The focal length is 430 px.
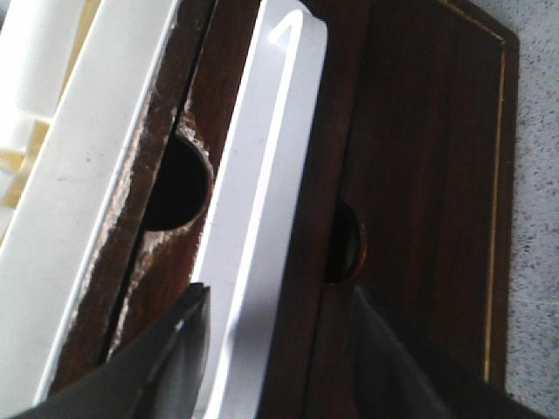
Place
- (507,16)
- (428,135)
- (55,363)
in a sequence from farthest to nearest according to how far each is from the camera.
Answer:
(507,16) → (428,135) → (55,363)

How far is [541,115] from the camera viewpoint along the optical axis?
257mm

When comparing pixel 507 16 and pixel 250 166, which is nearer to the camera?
pixel 250 166

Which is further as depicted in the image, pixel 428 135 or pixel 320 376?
pixel 428 135

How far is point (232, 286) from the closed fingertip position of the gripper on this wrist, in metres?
0.047

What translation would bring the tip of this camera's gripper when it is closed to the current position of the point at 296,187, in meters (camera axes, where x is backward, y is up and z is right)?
(-0.046, 0.035, 0.007)

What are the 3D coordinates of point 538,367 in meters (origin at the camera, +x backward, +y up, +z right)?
(-0.214, -0.086, 0.127)

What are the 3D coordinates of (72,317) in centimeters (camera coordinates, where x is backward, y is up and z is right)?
(-14.8, -4.3, -7.1)

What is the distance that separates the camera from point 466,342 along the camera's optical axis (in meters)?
0.219

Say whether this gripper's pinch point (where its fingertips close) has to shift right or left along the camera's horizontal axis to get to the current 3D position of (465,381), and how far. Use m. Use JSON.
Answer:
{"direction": "right", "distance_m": 0.032}

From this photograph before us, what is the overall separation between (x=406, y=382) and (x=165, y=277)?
0.349 ft

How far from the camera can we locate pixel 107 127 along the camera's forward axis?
0.167m

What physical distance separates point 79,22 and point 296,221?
4.65 inches

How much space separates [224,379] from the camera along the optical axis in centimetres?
13.7

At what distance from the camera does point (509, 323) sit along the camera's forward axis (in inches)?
9.21

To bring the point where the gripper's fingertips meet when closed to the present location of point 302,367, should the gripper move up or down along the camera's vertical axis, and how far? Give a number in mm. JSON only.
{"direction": "down", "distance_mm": 38}

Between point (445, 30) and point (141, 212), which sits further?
point (445, 30)

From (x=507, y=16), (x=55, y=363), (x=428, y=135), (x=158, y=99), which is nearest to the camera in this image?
(x=55, y=363)

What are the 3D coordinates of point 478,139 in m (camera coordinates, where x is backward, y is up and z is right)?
(-0.244, 0.030, 0.111)

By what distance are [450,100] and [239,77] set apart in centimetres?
12.2

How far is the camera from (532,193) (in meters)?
0.246

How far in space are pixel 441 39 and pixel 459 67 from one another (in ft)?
0.062

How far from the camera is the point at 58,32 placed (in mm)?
167

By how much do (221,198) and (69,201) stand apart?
0.055 metres

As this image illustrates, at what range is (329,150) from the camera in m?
0.198

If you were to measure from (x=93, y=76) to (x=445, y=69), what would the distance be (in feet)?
0.588

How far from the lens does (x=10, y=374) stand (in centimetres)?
14.3
